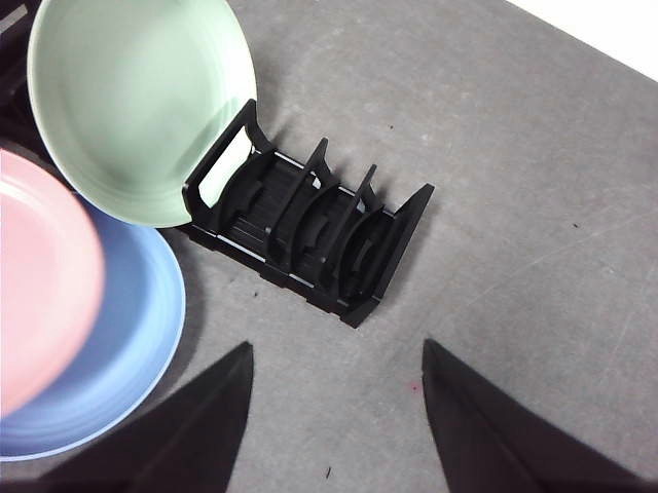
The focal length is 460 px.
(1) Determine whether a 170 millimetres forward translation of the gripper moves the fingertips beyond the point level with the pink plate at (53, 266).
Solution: Nope
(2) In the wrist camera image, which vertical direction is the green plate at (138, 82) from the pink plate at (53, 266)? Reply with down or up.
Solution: Up
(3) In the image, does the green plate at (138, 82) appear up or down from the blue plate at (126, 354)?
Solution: Up
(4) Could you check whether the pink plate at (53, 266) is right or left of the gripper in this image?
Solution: Left
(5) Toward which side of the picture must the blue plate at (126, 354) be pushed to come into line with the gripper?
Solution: Right
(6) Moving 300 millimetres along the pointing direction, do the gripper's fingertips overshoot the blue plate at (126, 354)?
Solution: Yep
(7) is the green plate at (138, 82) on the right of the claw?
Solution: Nope
